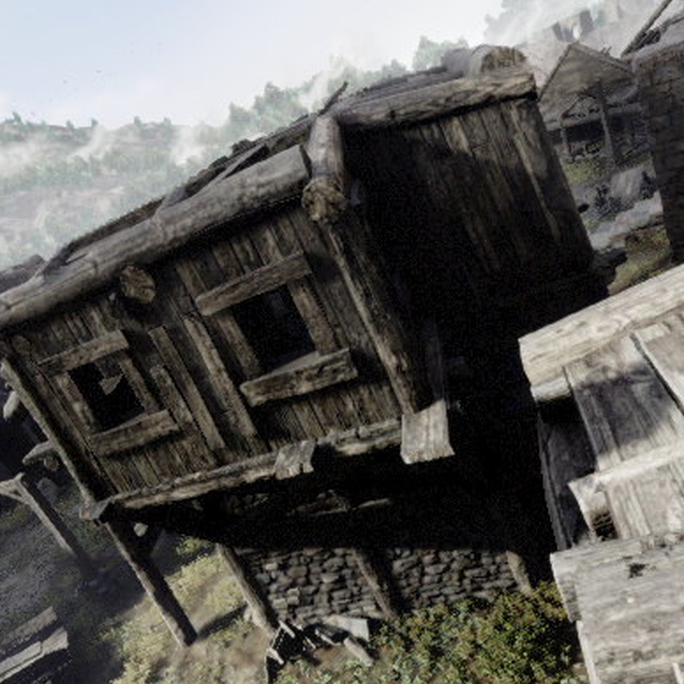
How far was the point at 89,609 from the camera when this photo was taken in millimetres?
14262

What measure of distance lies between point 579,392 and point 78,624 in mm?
15222

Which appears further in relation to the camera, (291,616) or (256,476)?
(291,616)

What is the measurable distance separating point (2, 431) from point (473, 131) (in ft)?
97.4

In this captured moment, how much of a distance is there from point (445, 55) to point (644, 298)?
1211 centimetres

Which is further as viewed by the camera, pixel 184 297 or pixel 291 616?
pixel 291 616

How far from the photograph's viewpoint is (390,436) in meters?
6.34

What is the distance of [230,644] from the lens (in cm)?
1142

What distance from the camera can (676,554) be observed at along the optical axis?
1854mm

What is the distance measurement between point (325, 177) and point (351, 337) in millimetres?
1672

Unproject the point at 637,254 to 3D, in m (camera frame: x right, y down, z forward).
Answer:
(11.06, -3.30, 23.18)

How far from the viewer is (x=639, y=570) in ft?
6.09

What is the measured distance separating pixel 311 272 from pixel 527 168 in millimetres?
3439

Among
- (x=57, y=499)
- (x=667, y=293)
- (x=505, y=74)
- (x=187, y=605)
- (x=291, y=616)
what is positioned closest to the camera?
(x=667, y=293)

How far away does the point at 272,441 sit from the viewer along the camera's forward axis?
22.0 ft

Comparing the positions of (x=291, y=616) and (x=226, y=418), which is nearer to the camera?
(x=226, y=418)

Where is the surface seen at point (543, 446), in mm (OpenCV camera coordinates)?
(1224, 656, 3674)

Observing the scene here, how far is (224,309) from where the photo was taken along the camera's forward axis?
19.9ft

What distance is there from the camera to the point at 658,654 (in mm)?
1703

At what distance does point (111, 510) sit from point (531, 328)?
6.26 m

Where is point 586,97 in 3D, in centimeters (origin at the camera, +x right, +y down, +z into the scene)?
(1510, -1541, 3819)

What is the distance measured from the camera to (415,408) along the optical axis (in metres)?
6.22

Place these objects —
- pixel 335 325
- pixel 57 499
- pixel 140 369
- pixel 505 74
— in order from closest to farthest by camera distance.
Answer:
pixel 335 325
pixel 140 369
pixel 505 74
pixel 57 499
